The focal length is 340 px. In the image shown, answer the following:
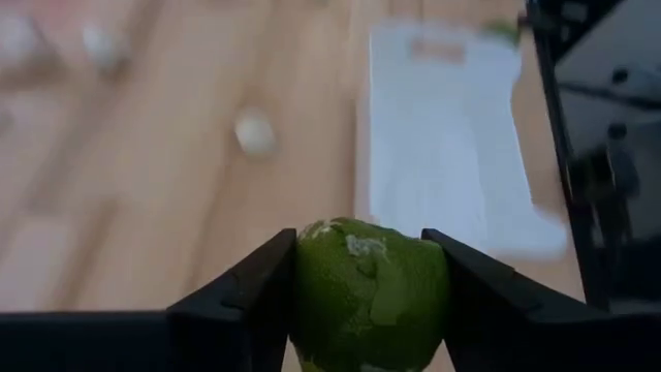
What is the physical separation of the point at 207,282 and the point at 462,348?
0.707 feet

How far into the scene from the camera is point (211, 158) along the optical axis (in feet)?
0.969

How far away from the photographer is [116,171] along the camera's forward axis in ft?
0.912

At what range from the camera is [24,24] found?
0.921 feet

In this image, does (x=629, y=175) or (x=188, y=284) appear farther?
(x=629, y=175)

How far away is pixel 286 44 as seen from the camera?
0.365 m

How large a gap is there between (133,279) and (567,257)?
368 millimetres

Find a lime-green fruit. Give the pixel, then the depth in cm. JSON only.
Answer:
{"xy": [370, 296], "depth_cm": 7.7}

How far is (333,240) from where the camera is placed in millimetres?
86

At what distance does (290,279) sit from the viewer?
0.297 ft

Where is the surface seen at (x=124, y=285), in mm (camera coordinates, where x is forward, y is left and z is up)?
(242, 152, -70)

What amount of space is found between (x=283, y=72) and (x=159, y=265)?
218 millimetres

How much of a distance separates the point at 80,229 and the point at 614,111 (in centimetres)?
213.8

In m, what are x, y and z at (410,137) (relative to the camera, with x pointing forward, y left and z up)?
(0.333, -0.077, 0.051)

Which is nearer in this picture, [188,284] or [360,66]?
[188,284]

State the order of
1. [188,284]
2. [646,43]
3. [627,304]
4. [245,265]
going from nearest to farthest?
[245,265], [188,284], [627,304], [646,43]

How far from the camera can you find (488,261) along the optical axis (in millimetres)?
81

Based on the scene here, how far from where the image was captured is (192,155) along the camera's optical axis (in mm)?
294
